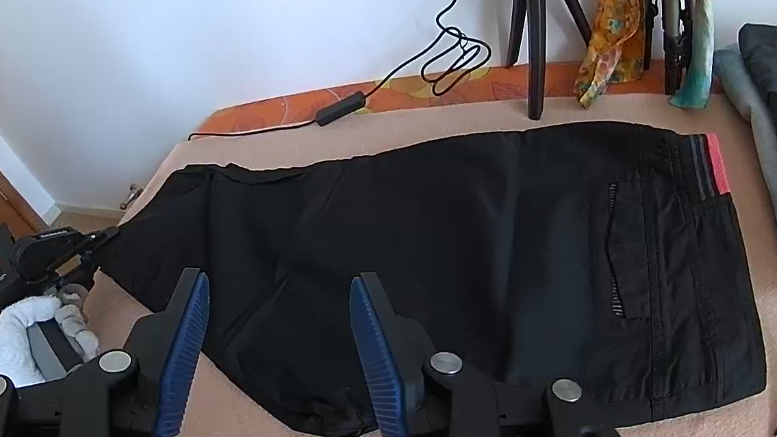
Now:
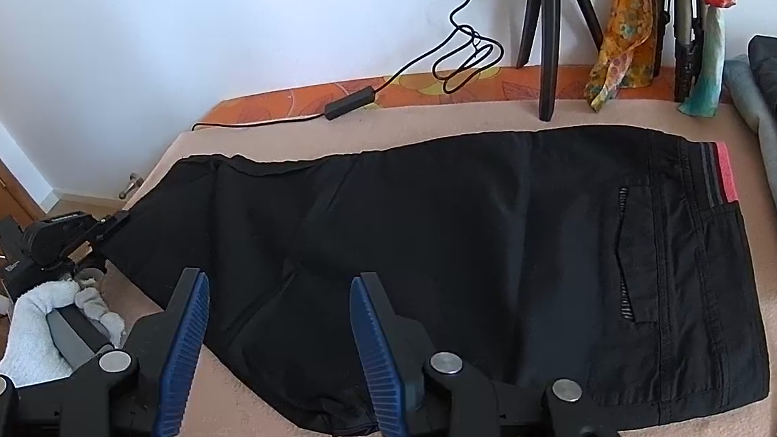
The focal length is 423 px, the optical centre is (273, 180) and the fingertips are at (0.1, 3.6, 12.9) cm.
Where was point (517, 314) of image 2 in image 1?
[506, 314]
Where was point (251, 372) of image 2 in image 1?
[246, 376]
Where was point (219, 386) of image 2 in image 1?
[214, 390]
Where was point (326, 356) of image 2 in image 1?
[318, 359]
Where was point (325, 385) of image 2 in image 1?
[318, 387]
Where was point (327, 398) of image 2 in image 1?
[318, 400]
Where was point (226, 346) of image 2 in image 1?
[221, 350]
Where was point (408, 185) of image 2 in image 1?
[398, 188]
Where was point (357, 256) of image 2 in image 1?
[348, 259]
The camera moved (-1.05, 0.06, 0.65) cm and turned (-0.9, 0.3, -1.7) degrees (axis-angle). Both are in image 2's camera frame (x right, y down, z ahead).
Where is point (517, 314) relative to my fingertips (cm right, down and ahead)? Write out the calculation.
Match in image 1: (506, 314)
Lens distortion: too large to triangulate
Depth ≈ 23.2 cm
Right of the camera ≈ 15.9 cm
Down from the camera ≈ 8.7 cm
Offset = (right, down, depth) - fingertips = (15.9, 8.7, 23.2) - (0.1, 3.6, 12.9) = (15.8, 5.1, 10.3) cm
If I closed now, would that point be between the fingertips? no
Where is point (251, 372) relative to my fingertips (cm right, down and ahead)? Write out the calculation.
Match in image 1: (246, 376)
Lens distortion: too large to triangulate
Depth ≈ 28.5 cm
Right of the camera ≈ -1.6 cm
Down from the camera ≈ 14.0 cm
Offset = (right, down, depth) - fingertips = (-1.6, 14.0, 28.5) - (0.1, 3.6, 12.9) = (-1.7, 10.4, 15.6) cm
If I closed now, would that point be between the fingertips? no
